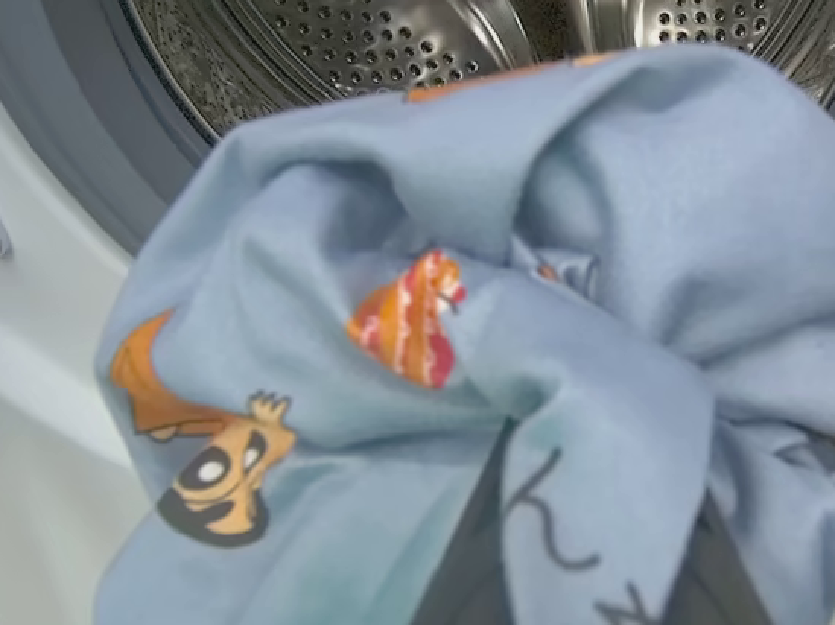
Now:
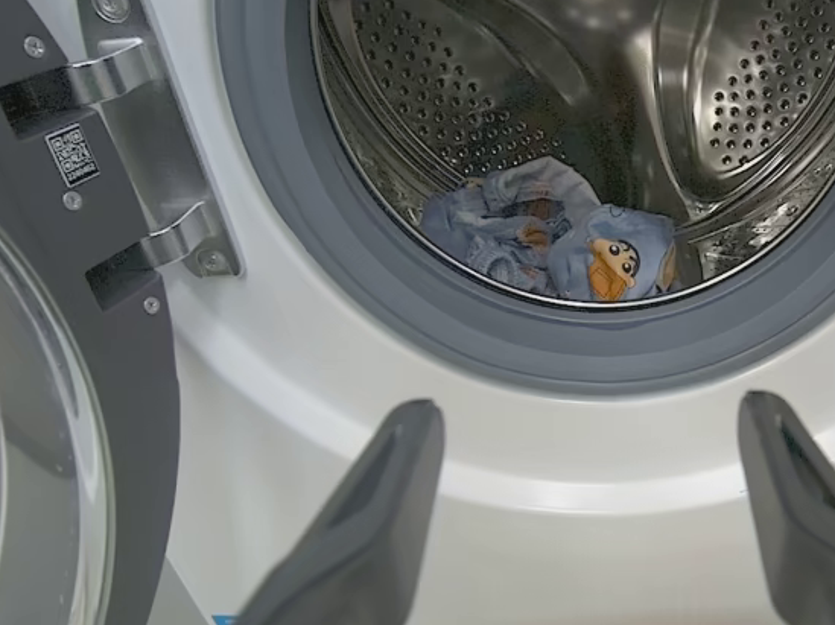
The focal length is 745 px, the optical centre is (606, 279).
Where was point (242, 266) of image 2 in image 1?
[3, 240]
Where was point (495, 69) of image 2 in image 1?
out of view
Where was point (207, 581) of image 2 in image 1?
[33, 616]
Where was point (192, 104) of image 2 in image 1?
out of view
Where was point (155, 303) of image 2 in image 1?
out of view
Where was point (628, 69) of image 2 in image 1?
out of view
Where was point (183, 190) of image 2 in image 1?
out of view
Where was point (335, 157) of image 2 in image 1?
[133, 87]
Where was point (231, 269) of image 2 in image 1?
out of view
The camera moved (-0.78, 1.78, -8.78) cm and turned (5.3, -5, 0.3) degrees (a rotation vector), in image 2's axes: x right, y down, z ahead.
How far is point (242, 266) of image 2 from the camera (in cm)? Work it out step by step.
In image 1: (3, 240)
Lens distortion: too large to triangulate
Depth by eye ≈ 34.5 cm
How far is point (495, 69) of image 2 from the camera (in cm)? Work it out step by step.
In image 1: out of view, so can't triangulate
Depth by eye ≈ 61.4 cm
